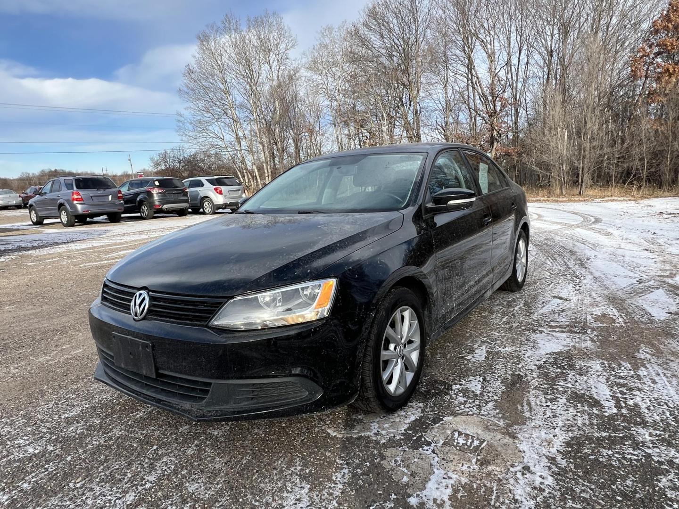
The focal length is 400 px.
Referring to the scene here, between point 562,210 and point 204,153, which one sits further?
point 204,153

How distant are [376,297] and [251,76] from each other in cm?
3297

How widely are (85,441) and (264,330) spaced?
1.30m

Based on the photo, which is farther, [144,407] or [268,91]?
[268,91]

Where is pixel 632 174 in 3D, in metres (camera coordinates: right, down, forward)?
(15.36, -4.22, 20.97)

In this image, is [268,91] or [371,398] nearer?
[371,398]

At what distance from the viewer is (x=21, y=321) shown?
14.2ft

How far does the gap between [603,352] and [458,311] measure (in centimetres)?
111

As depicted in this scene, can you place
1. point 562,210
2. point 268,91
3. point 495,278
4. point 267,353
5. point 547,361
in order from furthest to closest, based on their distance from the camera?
point 268,91
point 562,210
point 495,278
point 547,361
point 267,353

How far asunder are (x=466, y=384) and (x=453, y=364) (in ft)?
0.94

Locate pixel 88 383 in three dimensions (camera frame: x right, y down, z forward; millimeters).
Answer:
(-1776, 917, 2832)

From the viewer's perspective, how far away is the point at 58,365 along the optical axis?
10.4ft

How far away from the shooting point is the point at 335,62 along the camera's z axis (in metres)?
31.4

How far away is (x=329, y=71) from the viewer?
104 feet

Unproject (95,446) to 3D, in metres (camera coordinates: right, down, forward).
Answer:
(-1.31, 1.02, 2.13)

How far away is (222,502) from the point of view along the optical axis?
1.73 meters

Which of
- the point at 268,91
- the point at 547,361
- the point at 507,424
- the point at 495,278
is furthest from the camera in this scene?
the point at 268,91

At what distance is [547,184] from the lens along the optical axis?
78.5 ft

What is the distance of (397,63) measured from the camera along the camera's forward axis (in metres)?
28.0

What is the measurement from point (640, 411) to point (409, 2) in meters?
30.1

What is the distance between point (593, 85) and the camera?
66.6 feet

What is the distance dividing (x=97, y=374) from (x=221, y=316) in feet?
3.67

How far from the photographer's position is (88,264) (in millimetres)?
7293
